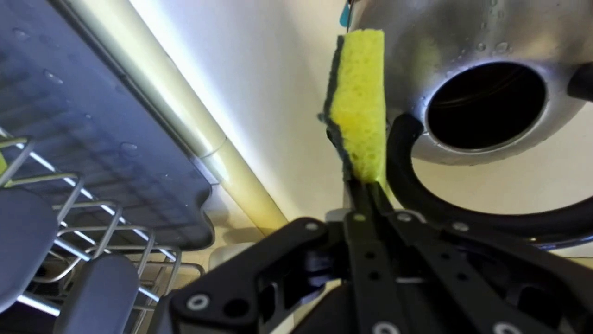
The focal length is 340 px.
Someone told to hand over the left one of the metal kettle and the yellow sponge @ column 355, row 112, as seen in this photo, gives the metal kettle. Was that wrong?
Yes

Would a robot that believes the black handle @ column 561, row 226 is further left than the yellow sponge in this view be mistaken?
Yes

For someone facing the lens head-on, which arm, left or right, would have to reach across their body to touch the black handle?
Right

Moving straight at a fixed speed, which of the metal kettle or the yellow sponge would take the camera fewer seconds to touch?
The yellow sponge

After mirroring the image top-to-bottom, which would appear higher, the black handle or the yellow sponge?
The black handle

